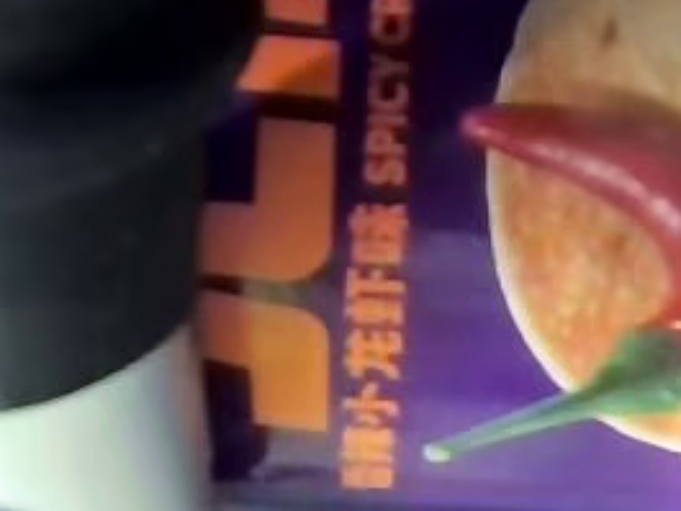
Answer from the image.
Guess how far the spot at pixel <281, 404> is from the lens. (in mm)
78 millimeters
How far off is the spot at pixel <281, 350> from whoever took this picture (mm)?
76 millimeters
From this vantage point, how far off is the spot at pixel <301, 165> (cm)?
7.2 centimeters
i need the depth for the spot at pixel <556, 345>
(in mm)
75 millimeters
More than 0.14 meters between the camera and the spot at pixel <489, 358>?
no
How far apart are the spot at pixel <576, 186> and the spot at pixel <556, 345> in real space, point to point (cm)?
1.5 centimeters
